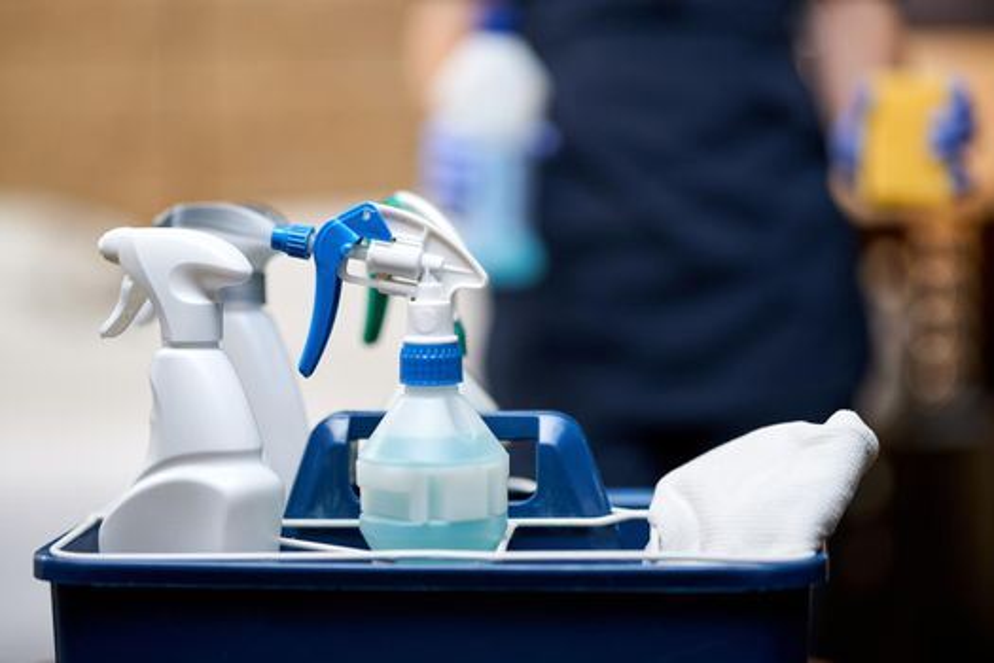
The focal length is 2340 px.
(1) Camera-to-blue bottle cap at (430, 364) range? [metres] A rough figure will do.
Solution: 1.6
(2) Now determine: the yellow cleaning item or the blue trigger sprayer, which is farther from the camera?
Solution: yellow cleaning item
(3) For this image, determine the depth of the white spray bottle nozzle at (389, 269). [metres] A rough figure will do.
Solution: 1.6
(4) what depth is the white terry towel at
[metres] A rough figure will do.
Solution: 1.5
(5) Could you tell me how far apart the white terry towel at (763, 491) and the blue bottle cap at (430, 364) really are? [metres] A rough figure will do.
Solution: 0.2
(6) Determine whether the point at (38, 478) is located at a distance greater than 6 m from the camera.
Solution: no
